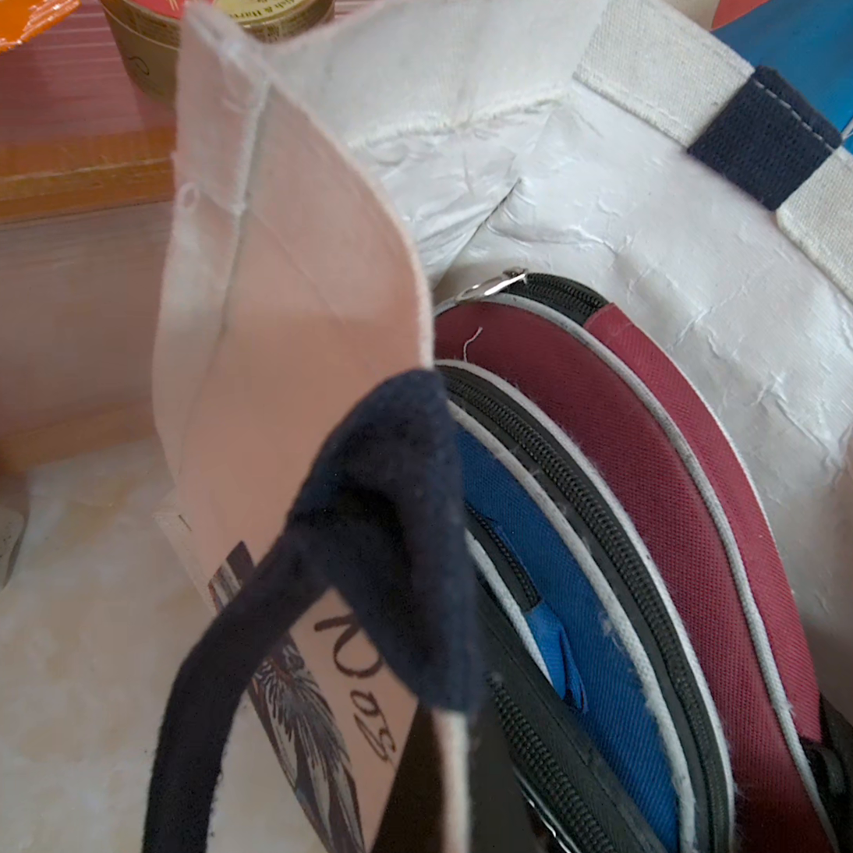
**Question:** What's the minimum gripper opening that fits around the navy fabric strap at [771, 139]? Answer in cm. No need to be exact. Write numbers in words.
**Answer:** three centimetres

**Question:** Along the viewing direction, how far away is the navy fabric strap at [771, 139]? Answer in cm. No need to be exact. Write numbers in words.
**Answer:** sixteen centimetres

